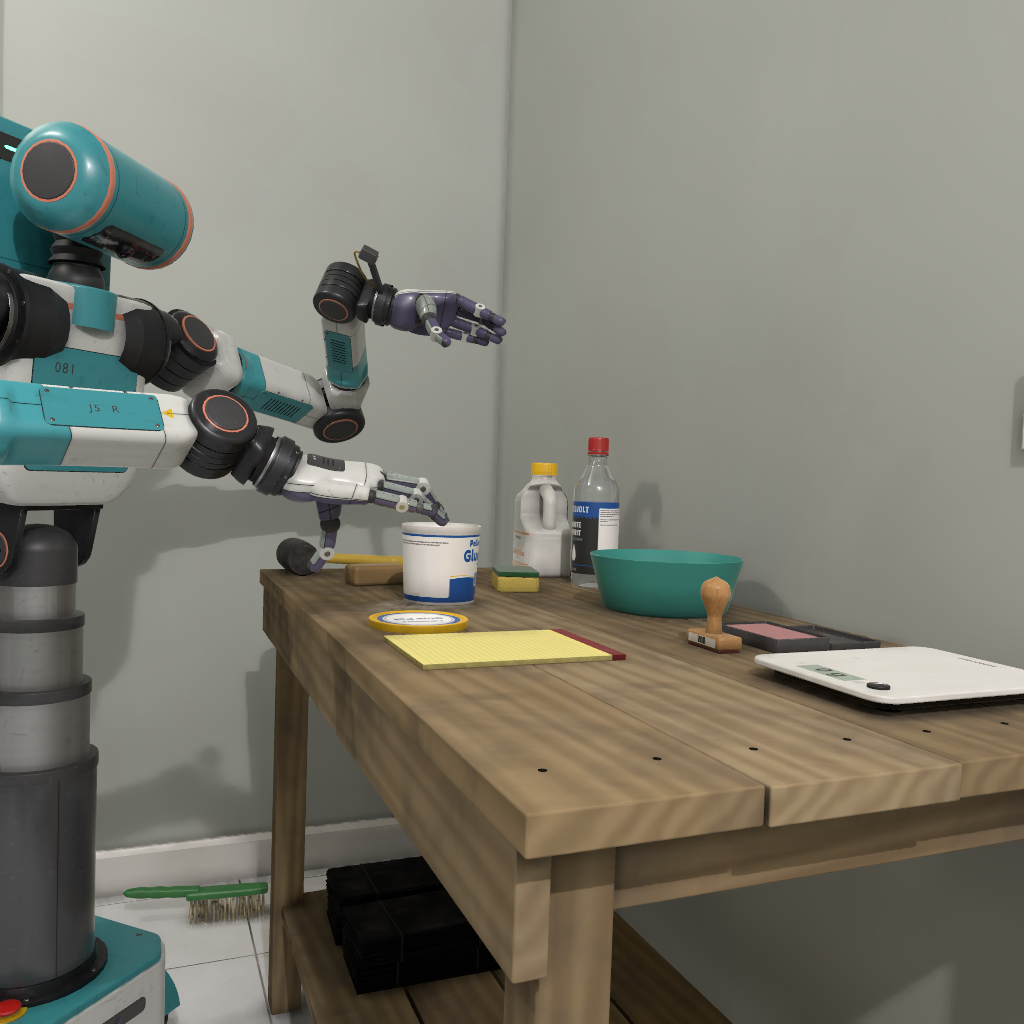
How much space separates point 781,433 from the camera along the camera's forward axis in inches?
48.73

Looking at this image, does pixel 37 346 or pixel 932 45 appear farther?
pixel 37 346

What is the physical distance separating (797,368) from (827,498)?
18.7cm

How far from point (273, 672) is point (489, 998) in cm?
98.8

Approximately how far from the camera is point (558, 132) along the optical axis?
193.4 centimetres

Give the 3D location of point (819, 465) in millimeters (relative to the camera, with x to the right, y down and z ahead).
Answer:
(401, -61, 1167)

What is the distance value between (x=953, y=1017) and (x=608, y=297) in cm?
124.7

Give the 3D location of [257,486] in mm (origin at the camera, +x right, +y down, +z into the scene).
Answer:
(-266, -27, 935)

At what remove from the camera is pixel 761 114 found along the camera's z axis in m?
1.290

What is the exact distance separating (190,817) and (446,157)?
1.643m

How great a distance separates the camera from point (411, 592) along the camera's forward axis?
121.3cm

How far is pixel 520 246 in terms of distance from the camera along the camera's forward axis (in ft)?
6.959

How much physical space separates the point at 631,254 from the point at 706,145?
258 mm

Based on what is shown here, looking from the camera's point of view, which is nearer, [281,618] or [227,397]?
[227,397]

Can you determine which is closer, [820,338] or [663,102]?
[820,338]

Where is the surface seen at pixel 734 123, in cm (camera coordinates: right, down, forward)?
(33.6, -58.6, 135.0)

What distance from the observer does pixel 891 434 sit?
1.055 meters

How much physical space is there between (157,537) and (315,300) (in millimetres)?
838

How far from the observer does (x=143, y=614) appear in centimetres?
194.5

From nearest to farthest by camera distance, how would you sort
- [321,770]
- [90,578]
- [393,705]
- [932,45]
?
1. [393,705]
2. [932,45]
3. [90,578]
4. [321,770]

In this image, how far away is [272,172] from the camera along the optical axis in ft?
6.568

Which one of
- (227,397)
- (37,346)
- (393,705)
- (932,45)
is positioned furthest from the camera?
(37,346)

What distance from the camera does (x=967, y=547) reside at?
955mm
